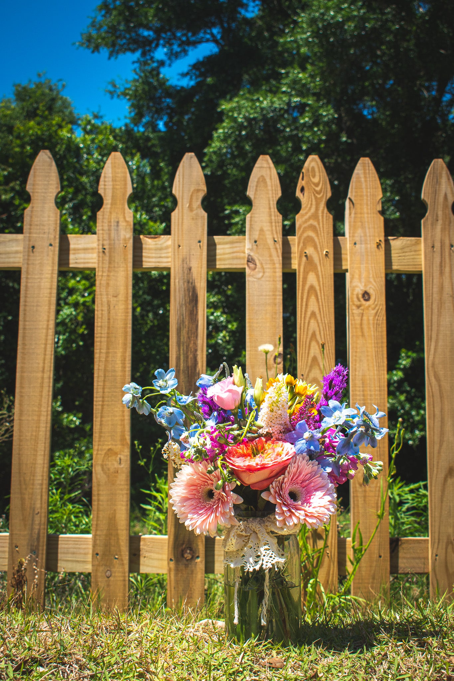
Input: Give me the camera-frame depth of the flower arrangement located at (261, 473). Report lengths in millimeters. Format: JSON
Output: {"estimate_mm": 662}
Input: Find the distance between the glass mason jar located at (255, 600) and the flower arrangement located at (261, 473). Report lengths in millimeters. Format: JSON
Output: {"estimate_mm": 174}
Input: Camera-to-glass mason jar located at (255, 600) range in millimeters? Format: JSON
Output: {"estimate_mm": 697}
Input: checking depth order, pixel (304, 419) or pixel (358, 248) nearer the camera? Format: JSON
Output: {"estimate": "pixel (304, 419)"}
